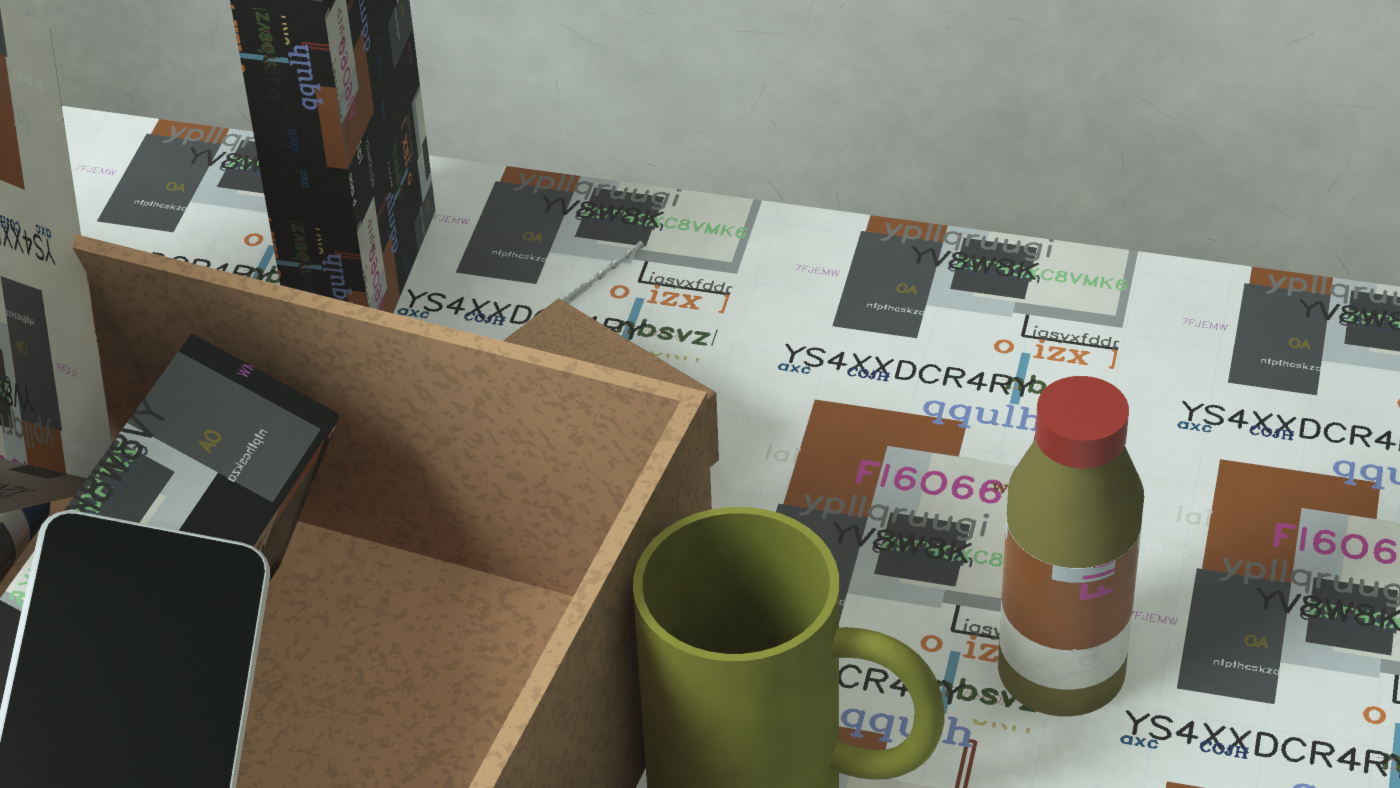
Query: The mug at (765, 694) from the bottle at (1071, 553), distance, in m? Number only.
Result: 0.118
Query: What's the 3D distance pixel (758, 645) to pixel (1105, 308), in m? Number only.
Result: 0.252
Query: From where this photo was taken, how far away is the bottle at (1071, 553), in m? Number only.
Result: 1.003
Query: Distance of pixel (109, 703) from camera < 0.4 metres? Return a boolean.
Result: false
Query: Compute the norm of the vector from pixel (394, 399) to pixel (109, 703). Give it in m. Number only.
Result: 0.174
